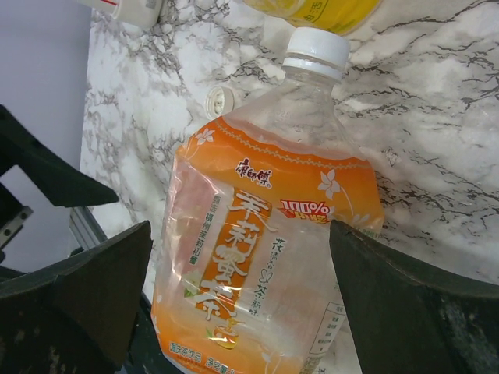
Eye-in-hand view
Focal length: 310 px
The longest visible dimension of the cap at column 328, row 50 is 2.8 centimetres.
